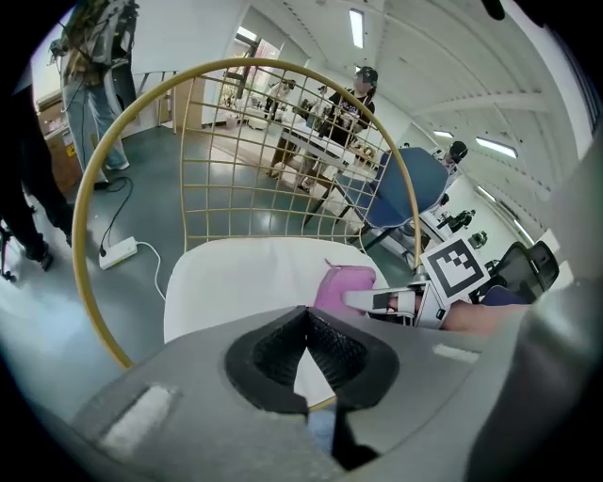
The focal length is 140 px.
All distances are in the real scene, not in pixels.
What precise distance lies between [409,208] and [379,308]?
790mm

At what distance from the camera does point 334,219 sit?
3.913 ft

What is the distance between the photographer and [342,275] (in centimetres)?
23.2

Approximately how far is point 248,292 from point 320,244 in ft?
0.614

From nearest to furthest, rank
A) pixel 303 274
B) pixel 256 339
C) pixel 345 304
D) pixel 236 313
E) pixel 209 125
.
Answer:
pixel 256 339 → pixel 236 313 → pixel 345 304 → pixel 303 274 → pixel 209 125

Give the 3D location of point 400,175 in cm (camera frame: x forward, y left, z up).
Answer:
(70.3, -56.1, 37.8)

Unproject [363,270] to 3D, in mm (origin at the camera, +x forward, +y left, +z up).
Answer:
(232, -100, -53)

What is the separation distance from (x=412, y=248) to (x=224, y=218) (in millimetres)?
1755

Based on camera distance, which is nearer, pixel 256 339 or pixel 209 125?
pixel 256 339

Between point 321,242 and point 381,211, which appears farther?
point 381,211

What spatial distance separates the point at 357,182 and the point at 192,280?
0.884 m

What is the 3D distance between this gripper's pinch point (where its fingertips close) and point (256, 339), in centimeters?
5.6

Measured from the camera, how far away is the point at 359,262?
0.326 metres

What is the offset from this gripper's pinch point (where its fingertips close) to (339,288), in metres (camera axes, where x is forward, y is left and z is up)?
(0.110, -0.048, -0.026)

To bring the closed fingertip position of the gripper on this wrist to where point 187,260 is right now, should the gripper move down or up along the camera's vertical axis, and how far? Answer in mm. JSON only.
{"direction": "up", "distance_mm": 25}

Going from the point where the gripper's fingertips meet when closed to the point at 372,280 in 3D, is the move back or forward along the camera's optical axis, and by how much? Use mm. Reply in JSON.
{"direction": "forward", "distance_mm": 107}

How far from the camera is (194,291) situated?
151 millimetres

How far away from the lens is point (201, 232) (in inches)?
25.79

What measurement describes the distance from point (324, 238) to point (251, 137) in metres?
2.342

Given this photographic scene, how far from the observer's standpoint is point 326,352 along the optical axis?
7.7 cm

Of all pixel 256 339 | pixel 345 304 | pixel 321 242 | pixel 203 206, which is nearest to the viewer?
pixel 256 339

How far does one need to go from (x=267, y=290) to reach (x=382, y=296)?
0.168m

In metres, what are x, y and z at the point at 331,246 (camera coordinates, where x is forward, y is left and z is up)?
(0.330, -0.061, -0.015)

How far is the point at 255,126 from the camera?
255.3 cm

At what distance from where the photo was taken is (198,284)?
15.8 centimetres

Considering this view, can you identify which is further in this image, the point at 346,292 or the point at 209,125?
the point at 209,125

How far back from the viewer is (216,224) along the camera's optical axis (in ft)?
2.383
